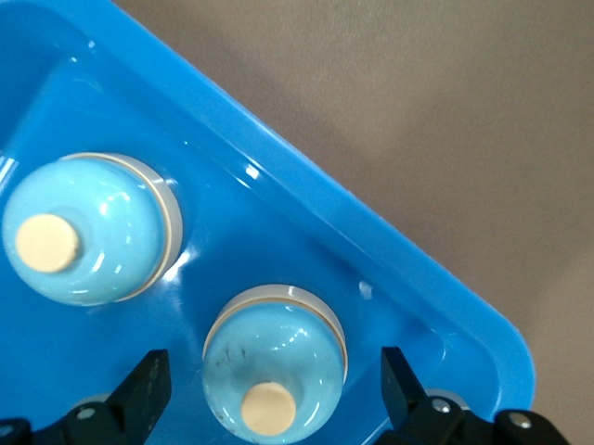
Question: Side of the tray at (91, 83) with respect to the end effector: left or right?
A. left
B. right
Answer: A

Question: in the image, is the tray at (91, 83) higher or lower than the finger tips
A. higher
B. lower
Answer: A

